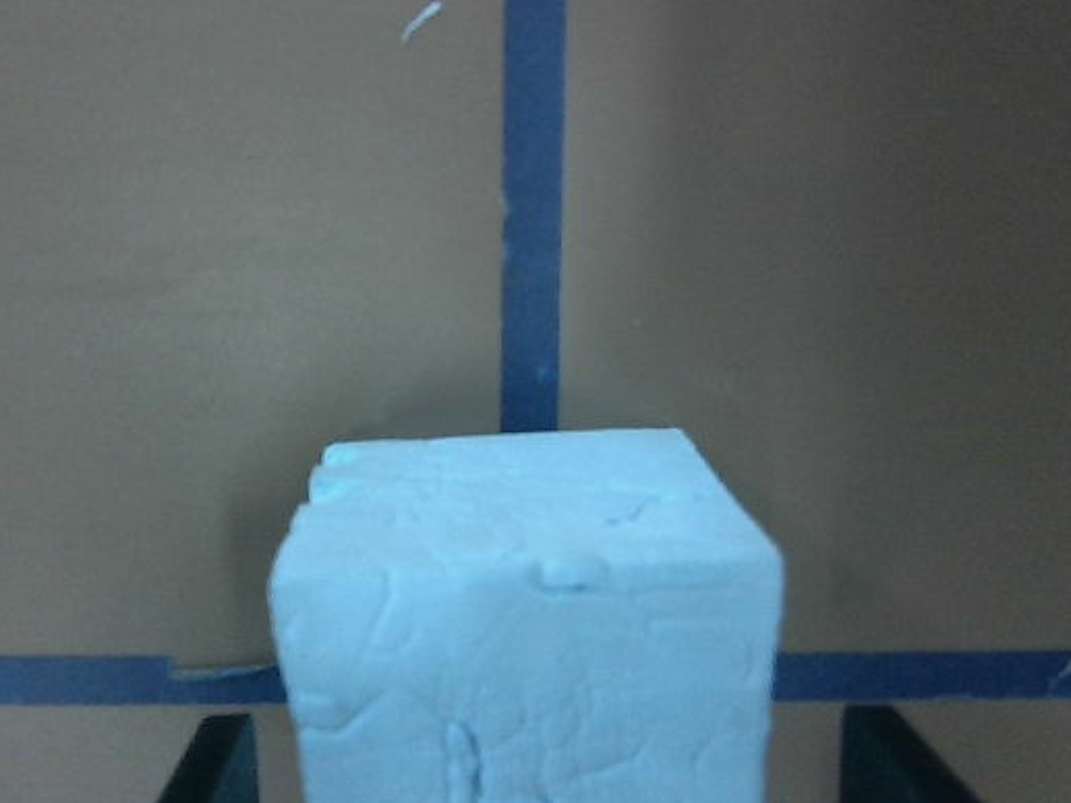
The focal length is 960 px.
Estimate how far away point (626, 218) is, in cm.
16.1
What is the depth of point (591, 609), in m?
0.110
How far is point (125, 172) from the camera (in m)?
0.159
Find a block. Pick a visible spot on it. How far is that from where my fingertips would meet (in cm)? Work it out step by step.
Where the fingertips would meet: at (542, 731), depth: about 16.0 cm
Block: at (529, 621), depth: about 11.0 cm
Forward = object depth - fingertip depth = 11.0 - 16.0 = -5.0 cm
Right of the fingertips: about -0.5 cm
Down from the fingertips: about -3.0 cm
Straight-line distance = sqrt(forward^2 + right^2 + down^2) = sqrt((-5.0)^2 + (-0.5)^2 + (-3.0)^2) = 5.9 cm
